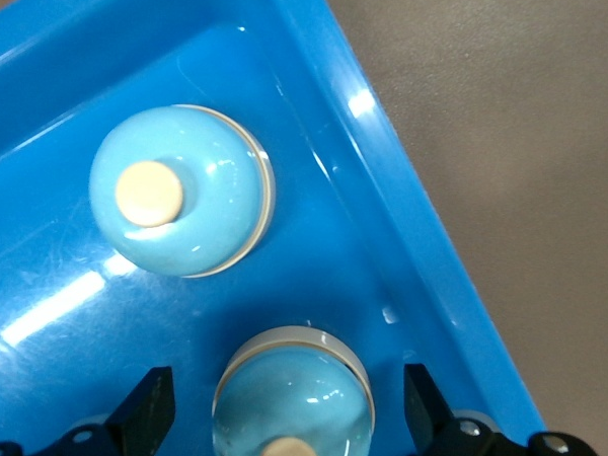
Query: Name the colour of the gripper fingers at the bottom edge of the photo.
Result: Black
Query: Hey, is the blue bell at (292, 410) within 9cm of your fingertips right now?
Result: yes
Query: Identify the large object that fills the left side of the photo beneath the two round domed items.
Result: A blue plastic tray
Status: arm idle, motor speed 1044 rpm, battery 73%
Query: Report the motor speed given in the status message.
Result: 1044 rpm
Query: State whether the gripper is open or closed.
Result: The gripper is open, with its two fingers spread apart.
